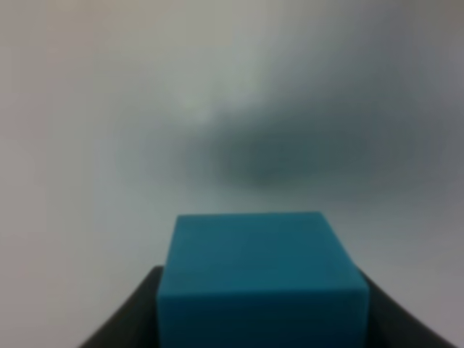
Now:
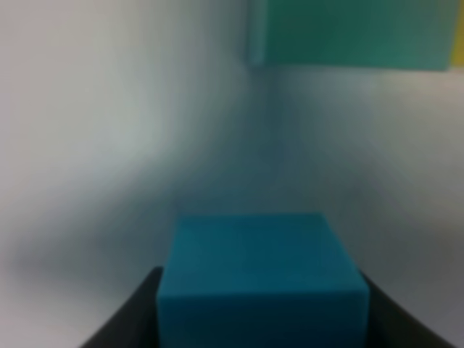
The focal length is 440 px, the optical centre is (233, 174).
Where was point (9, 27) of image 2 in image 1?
out of view
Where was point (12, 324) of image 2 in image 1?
out of view
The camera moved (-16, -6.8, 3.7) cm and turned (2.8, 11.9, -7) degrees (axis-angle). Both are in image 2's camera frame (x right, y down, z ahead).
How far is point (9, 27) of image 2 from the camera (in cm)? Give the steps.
Same point in image 1: out of view, so can't triangulate
Estimated depth ≈ 14.3 cm
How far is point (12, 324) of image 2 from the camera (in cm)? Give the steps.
Same point in image 1: out of view, so can't triangulate
Estimated depth ≈ 16.4 cm
